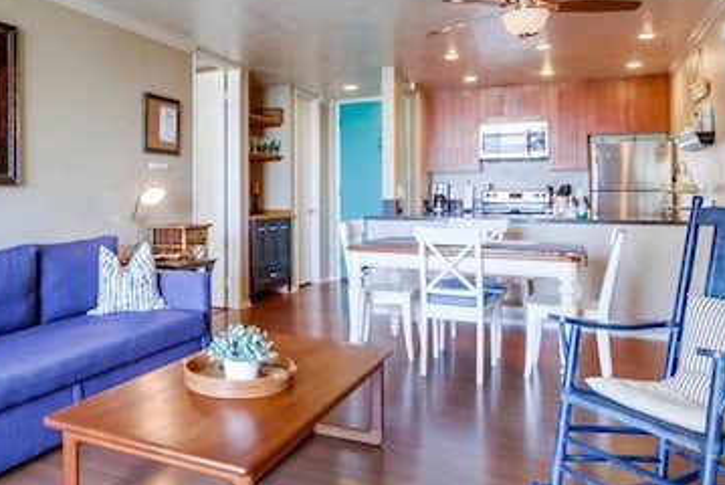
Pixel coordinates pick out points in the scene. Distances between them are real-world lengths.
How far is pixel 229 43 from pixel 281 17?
85cm

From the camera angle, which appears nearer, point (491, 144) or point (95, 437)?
point (95, 437)

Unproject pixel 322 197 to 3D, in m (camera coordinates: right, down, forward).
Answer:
(-0.50, -0.55, 7.53)

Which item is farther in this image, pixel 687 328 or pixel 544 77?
pixel 544 77

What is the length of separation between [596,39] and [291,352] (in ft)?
12.3

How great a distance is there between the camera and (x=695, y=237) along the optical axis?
2.64 meters

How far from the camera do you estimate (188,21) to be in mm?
4124

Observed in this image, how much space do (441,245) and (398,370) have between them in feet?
2.56

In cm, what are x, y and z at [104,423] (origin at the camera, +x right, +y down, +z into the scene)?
(-77, 54, 187)

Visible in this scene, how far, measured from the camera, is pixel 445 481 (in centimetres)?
252

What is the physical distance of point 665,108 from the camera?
272 inches

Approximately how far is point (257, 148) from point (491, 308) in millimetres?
3555

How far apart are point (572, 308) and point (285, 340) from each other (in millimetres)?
1737

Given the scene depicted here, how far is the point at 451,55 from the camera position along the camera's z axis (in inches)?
214

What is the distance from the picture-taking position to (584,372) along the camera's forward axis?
13.2 ft

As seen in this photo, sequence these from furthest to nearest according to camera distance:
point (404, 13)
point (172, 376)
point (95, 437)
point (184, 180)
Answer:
point (184, 180)
point (404, 13)
point (172, 376)
point (95, 437)

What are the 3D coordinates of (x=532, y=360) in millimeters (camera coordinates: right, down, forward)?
(927, 647, 3871)

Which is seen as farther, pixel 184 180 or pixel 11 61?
pixel 184 180

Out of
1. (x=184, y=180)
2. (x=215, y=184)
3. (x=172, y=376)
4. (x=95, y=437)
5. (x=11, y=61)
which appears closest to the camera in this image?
(x=95, y=437)

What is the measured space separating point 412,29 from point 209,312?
8.03 feet

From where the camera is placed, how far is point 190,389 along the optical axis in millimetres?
2188

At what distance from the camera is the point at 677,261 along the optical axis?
16.4 feet

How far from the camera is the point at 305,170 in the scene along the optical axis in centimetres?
723
